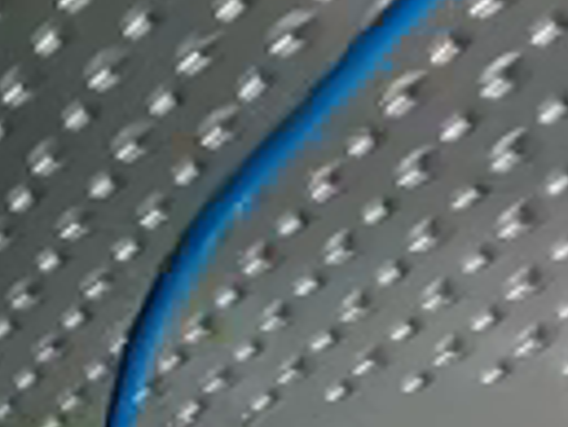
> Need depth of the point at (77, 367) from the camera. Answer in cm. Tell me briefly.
Around 34.7 cm.
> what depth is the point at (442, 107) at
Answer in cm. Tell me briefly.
Somewhere near 29.4 cm.
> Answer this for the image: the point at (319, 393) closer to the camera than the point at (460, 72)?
No.
